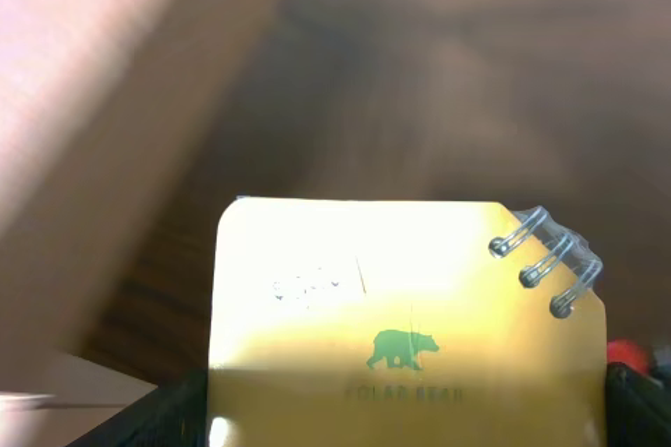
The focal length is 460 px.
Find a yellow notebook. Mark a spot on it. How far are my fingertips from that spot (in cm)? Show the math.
Where the fingertips would meet: pixel (397, 403), depth ≈ 9.5 cm
Yellow notebook: pixel (407, 334), depth ≈ 8.5 cm
Ahead = object depth - fingertip depth = 8.5 - 9.5 = -1.0 cm
Right of the fingertips ≈ 0.2 cm
Down from the fingertips ≈ -1.7 cm
Total distance = √(ahead² + right² + down²) = √((-1.0)² + 0.2² + (-1.7)²) = 2.0 cm
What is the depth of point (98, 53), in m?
0.262
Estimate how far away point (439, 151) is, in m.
0.234
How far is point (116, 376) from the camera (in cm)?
20.0
